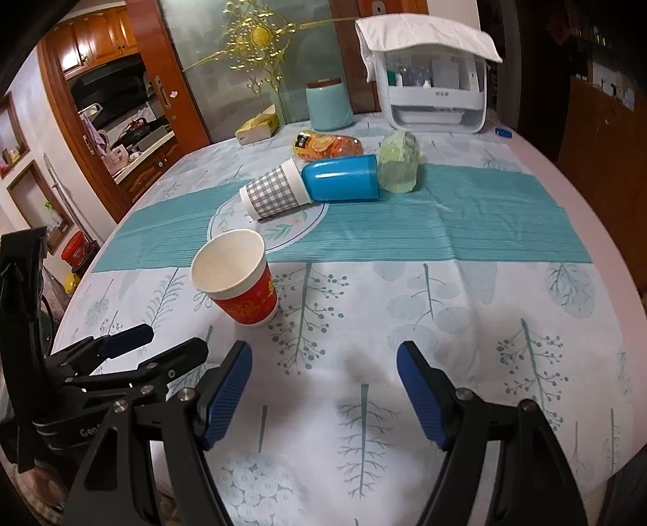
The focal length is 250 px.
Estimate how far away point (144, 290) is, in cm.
31.4
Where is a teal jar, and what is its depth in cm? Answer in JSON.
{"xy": [328, 104], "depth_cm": 49.3}
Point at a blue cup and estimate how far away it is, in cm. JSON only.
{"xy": [342, 178], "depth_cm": 29.6}
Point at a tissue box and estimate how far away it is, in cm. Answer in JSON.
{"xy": [259, 128], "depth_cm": 58.3}
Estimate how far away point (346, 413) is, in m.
0.174
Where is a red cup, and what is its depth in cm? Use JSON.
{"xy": [230, 269], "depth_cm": 20.9}
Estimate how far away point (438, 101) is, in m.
0.390
